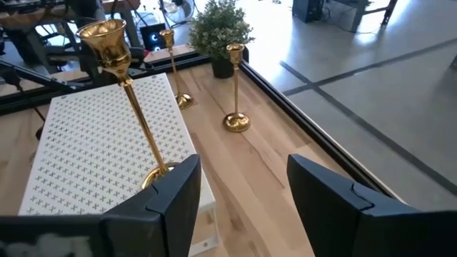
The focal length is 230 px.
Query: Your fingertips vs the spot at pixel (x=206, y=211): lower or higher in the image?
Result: Higher.
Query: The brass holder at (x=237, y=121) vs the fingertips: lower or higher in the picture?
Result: Higher.
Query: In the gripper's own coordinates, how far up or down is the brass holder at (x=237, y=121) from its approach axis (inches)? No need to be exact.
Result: 5 in down.
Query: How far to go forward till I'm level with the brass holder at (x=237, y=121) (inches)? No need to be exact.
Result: Approximately 17 in.
